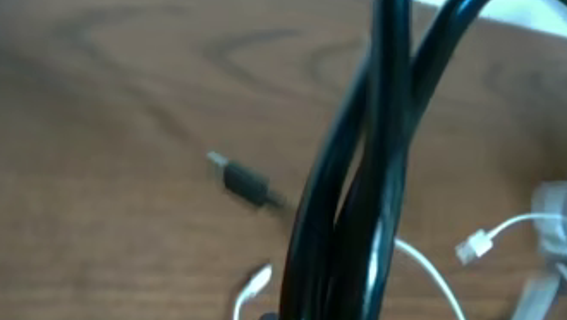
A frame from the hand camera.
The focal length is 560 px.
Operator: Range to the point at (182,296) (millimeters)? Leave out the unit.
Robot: 377
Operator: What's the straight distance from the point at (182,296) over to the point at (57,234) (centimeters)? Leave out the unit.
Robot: 8.9
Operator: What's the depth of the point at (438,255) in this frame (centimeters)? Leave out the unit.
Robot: 49.6
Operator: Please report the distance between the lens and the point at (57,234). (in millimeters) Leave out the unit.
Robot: 355
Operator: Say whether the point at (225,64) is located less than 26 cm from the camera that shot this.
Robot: No.
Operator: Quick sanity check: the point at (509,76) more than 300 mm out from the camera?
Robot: Yes.
